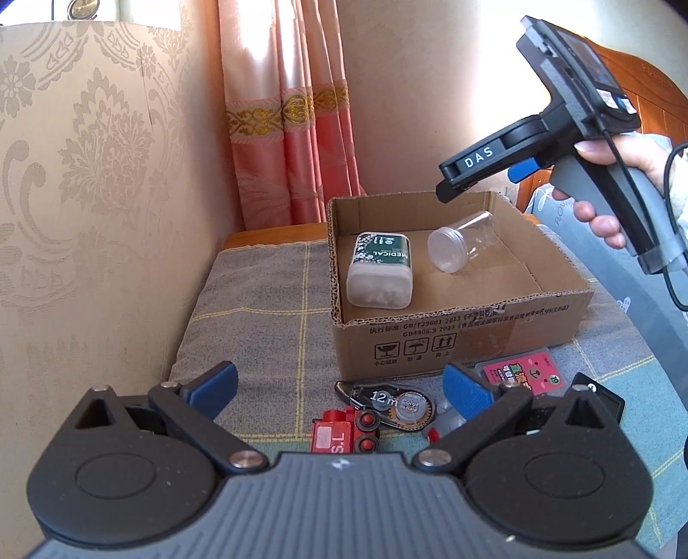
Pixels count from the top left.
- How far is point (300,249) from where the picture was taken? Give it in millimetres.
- Somewhere near 450 millimetres.
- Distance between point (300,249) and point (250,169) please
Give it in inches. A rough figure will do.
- That's roughly 8 inches.
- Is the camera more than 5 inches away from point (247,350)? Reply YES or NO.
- YES.
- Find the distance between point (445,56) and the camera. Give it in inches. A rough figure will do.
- Close to 34 inches.
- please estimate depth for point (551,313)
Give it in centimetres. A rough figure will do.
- Estimated at 24 centimetres.
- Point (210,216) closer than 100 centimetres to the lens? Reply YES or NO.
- YES.
